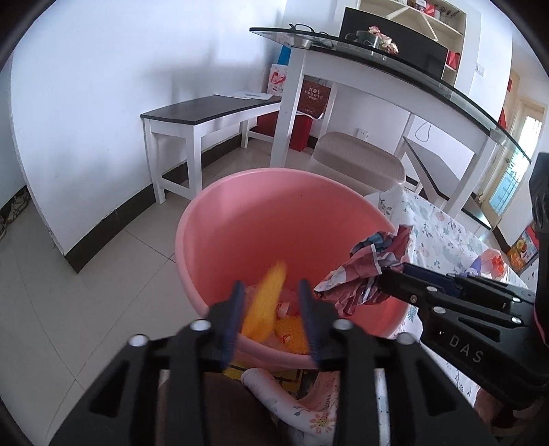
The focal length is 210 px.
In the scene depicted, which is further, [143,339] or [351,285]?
[351,285]

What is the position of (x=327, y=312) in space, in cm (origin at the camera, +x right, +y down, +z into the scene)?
(2.5, 3.6, 8.9)

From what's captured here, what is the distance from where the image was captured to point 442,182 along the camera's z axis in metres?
0.626

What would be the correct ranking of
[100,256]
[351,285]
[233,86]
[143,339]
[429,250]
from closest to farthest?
[143,339] < [351,285] < [429,250] < [100,256] < [233,86]

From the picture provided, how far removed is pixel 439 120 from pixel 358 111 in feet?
4.106

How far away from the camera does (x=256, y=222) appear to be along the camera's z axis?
0.277 meters

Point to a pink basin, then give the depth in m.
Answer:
[275, 220], 0.286 m

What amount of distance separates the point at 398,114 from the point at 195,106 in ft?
4.766

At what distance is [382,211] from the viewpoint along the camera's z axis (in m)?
0.379

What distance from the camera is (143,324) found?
53.4 cm

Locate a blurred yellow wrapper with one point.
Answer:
(266, 304)

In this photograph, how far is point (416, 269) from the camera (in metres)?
0.137

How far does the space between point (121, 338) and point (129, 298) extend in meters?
0.151

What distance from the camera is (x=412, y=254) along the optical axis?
237 mm

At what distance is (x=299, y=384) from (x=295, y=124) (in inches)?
64.31

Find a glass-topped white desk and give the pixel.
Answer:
[377, 69]

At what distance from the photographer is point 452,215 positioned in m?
0.495

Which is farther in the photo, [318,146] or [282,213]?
[318,146]

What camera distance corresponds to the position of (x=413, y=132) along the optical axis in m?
1.200

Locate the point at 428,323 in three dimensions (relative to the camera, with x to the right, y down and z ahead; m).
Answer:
(0.070, 0.041, 0.071)
